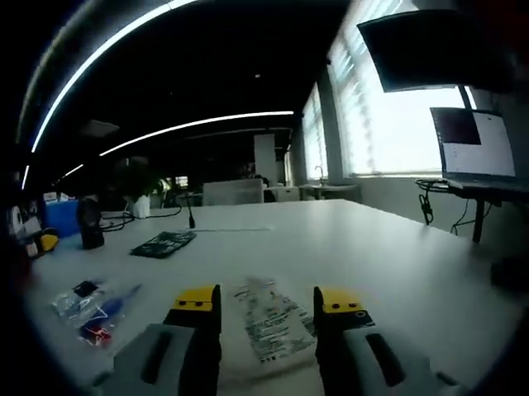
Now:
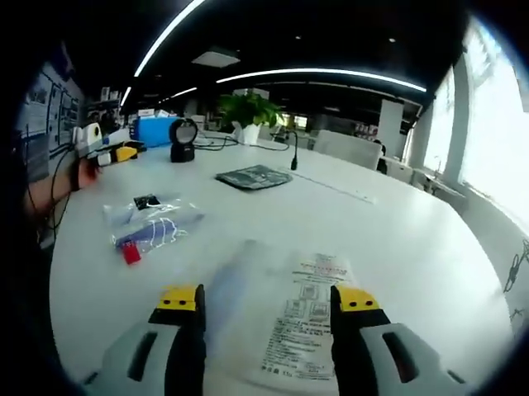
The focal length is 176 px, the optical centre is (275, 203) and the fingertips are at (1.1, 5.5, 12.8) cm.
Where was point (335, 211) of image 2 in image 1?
[243, 246]
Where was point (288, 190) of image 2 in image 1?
[197, 245]
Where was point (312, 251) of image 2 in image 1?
[240, 278]
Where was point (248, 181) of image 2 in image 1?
[160, 248]
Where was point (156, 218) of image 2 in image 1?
[102, 299]
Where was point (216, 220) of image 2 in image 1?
[150, 289]
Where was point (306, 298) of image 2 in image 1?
[254, 306]
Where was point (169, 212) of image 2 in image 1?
[109, 292]
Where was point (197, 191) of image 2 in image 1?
[122, 270]
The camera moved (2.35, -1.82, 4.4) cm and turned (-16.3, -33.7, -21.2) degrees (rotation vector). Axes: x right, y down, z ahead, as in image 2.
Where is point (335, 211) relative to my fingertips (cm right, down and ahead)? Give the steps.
Match in image 1: (243, 246)
Lens distortion: too large to triangulate
Depth ≈ 30.9 cm
Right of the camera ≈ 11.2 cm
Down from the camera ≈ 1.5 cm
Offset = (right, down, depth) - fingertips = (11.2, 1.5, 30.9) - (1.1, 5.5, 12.8) = (10.1, -4.0, 18.1) cm
Would closing now pinch that exact spot? no
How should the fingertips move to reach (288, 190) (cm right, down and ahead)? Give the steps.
Match in image 1: (197, 245)
Lens distortion: too large to triangulate
Depth ≈ 36.6 cm
Right of the camera ≈ 2.9 cm
Down from the camera ≈ -2.6 cm
Offset = (right, down, depth) - fingertips = (2.9, -2.6, 36.6) - (1.1, 5.5, 12.8) = (1.8, -8.1, 23.8) cm
Would closing now pinch that exact spot? no
